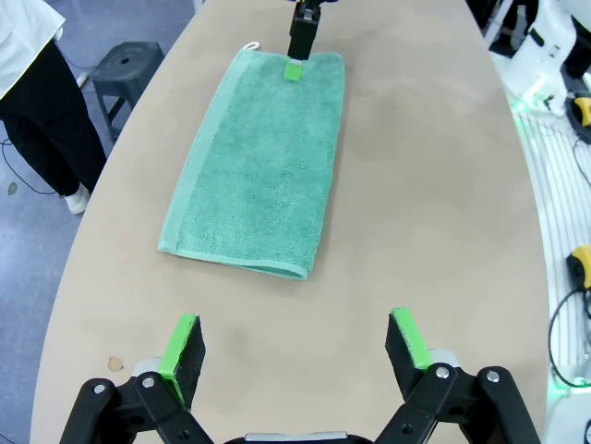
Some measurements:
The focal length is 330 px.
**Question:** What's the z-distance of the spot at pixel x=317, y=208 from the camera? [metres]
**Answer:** Roughly 0.375 m from the viewpoint.

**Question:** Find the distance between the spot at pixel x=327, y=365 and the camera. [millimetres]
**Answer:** Its depth is about 309 mm.

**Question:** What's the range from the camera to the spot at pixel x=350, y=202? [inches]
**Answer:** About 15.1 in.

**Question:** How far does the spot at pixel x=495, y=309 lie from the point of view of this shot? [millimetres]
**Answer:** About 335 mm from the camera.

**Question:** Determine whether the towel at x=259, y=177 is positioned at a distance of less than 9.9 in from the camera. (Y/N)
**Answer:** N

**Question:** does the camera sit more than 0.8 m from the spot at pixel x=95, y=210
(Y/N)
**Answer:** N

